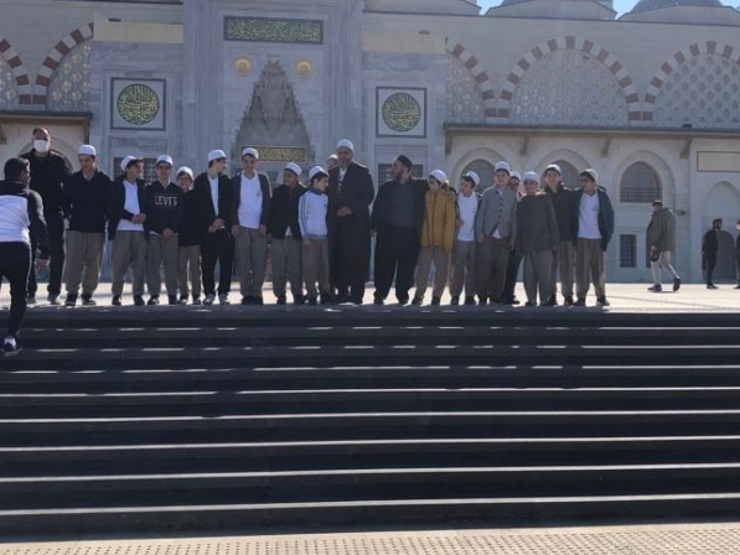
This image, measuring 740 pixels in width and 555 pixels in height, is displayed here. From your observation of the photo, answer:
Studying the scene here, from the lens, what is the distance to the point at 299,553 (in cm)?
443

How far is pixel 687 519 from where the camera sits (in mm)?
5018

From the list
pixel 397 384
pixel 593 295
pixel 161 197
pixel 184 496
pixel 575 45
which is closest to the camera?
pixel 184 496

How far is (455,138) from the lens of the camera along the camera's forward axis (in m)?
23.1

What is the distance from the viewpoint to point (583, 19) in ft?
84.8

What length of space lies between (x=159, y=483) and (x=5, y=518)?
31.1 inches

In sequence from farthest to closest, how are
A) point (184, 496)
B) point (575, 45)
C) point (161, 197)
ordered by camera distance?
1. point (575, 45)
2. point (161, 197)
3. point (184, 496)

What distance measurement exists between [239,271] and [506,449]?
413 cm

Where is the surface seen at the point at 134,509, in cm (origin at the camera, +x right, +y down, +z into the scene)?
(-123, 122, 488)

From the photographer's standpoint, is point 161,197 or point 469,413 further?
point 161,197

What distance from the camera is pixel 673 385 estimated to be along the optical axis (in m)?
6.57

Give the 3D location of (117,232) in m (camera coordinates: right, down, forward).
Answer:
(-2.34, -0.42, 8.57)

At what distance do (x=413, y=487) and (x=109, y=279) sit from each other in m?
14.3

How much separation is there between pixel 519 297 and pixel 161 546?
8012 mm

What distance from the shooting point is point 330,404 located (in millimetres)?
6107

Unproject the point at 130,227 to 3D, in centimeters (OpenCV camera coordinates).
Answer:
(-223, -47, 862)

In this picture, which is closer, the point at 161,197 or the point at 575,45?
the point at 161,197

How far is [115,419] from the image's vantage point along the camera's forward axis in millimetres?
5754

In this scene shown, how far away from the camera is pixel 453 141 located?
23.1 m

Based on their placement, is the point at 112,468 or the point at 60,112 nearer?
the point at 112,468

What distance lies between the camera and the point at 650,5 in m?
28.7

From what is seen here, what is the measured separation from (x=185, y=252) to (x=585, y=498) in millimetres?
5104

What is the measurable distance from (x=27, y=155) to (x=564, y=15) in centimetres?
2116
